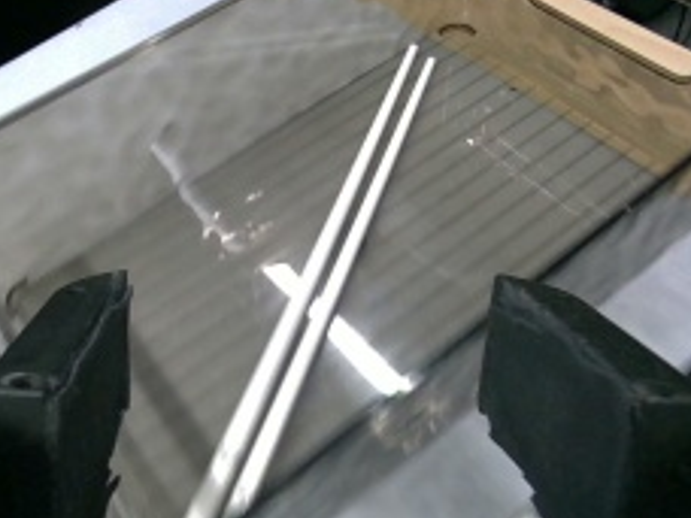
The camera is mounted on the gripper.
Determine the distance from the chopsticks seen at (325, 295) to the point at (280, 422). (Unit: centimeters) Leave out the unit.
5.4

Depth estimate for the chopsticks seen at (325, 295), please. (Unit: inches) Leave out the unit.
10.0

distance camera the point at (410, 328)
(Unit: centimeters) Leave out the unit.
24.6

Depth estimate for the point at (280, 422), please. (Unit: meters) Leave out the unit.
0.222

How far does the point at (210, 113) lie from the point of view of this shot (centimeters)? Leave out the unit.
27.0

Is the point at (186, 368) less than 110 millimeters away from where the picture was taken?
no

